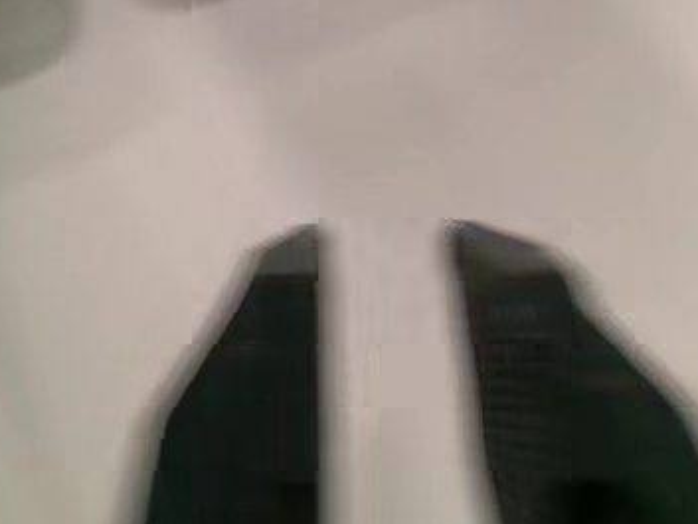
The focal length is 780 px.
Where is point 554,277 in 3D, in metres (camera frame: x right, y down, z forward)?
(0.021, 0.001, 0.080)

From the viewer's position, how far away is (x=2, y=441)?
0.138 meters

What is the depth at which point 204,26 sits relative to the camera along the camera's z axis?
0.157m

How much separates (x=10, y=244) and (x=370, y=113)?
0.075 meters

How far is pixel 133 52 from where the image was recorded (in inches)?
6.04

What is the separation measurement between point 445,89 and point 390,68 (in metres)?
0.013

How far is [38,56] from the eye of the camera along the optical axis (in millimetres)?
150

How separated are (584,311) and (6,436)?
0.351 ft

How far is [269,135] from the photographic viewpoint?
15.5 cm

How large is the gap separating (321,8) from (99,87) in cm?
4.9

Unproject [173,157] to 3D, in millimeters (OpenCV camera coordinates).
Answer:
(-35, -21, 151)

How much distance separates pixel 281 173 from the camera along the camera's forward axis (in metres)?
0.153

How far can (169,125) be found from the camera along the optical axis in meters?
0.152

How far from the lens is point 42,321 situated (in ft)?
0.466

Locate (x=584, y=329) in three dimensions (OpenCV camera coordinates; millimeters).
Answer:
(22, 6, 74)

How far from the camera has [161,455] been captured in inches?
2.59
